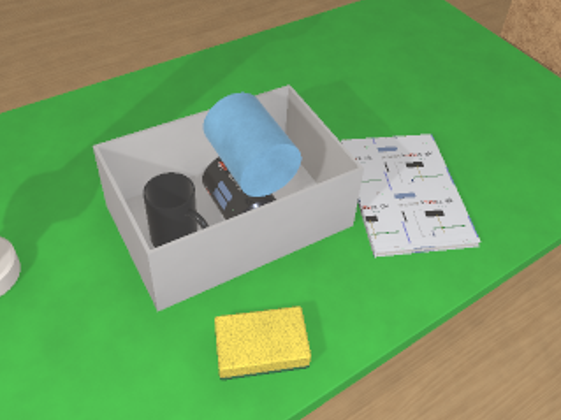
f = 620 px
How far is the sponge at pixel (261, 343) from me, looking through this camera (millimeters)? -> Close to 755 millimeters.
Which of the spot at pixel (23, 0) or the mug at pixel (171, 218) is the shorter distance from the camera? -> The nearer one is the mug at pixel (171, 218).
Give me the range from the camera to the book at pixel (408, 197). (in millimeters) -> The camera is 941 millimeters from the book at pixel (408, 197).
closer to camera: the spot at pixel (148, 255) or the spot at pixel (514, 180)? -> Closer: the spot at pixel (148, 255)
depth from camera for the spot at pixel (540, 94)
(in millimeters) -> It's roughly 1141 millimeters from the lens.
